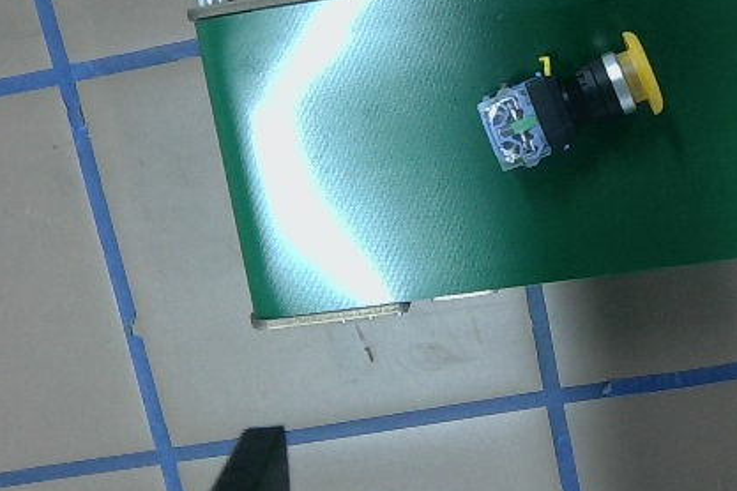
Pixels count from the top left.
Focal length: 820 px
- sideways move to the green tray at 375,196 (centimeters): left: 5.9
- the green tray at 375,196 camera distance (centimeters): 39.3
